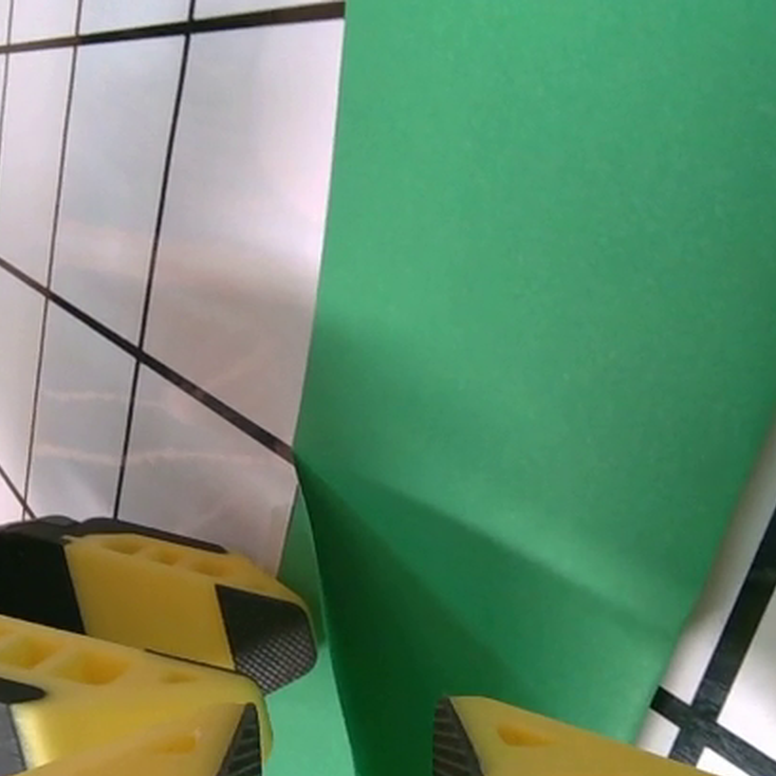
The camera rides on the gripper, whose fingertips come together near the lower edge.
[request] quick one: wrist camera frame, up or down for the fingers to point at the green sheet at (600,200)
[reply] up
[request] Going 100 millimeters along the direction the fingers point: short of the green sheet at (600,200) still? (Y/N)
[reply] N
[request] Which side of the fingers is the green sheet at (600,200) on, and how far over?
[reply] right by 40 millimeters
